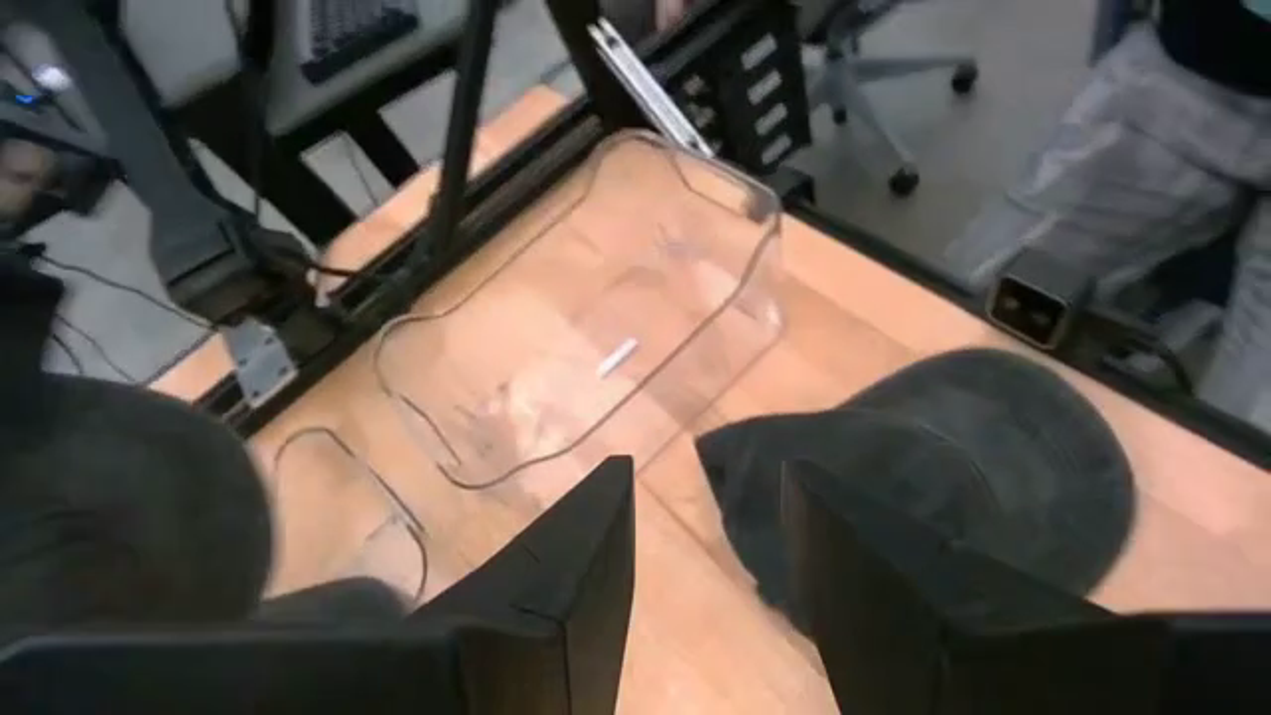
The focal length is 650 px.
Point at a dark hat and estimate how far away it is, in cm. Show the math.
Location: (934, 457)
Opposite edges: (716, 490), (1128, 465)
Size in the image = sqrt((1128 - 716)^2 + (490 - 465)^2) = 413 px
Physical size: about 21.2 cm
Depth = focal length * physical size / size in the image = 650 * 21.2 / 413 = 33.4 cm
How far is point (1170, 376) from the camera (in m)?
0.356
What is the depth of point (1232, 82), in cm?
63.9
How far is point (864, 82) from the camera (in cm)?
163.1
